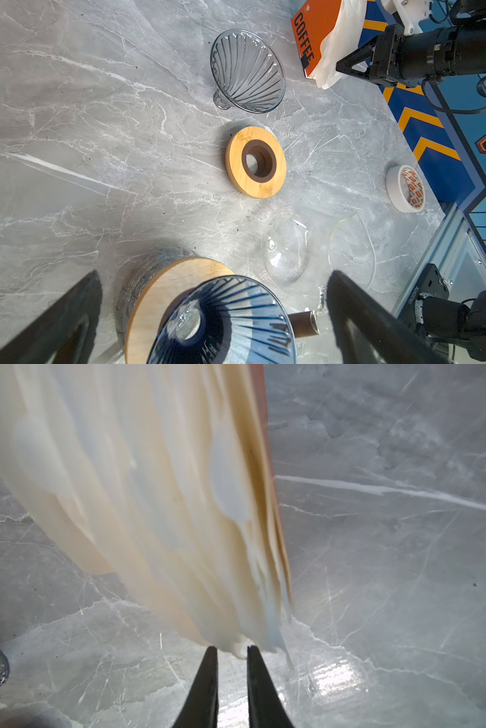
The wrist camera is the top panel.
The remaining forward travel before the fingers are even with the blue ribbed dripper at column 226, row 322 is 4.6 centimeters.
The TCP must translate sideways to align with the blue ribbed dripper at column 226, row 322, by 1.0 centimeters to the right.
